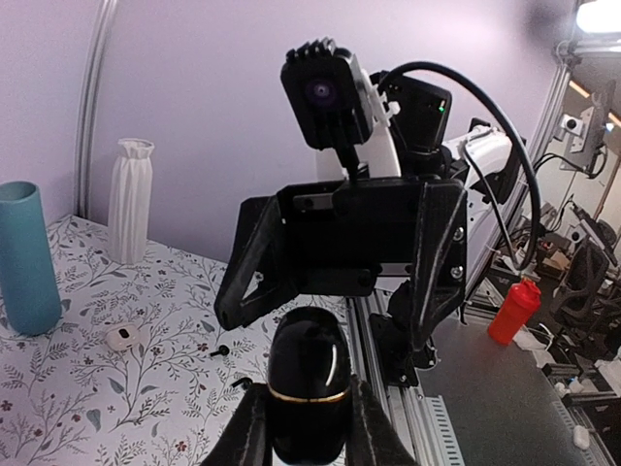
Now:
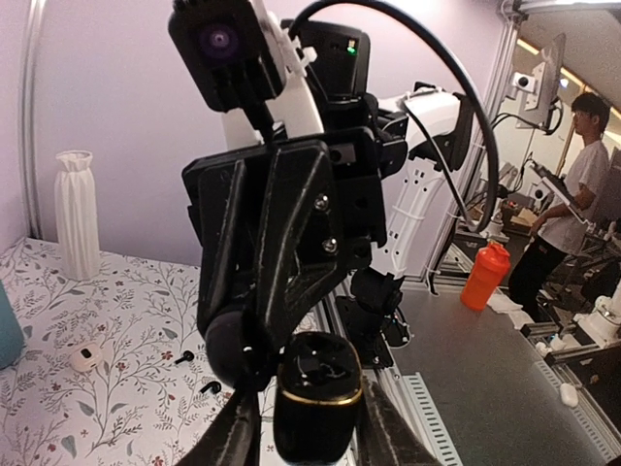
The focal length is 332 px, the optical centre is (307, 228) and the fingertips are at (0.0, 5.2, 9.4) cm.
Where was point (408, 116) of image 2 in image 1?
[467, 161]
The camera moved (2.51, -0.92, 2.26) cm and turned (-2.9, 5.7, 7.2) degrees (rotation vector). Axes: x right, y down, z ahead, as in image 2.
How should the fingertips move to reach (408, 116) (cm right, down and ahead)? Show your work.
Same point in image 1: (467, 161)
Lens distortion: too large to triangulate
Estimated depth ~ 28.8 cm
Right of the camera ~ 9.4 cm
Down from the camera ~ -10.5 cm
From the fingertips = (right, down, depth) - fingertips = (9.4, -10.5, 28.8) - (0.0, 5.2, 9.4) = (9.4, -15.7, 19.4) cm
Between the fingers? no
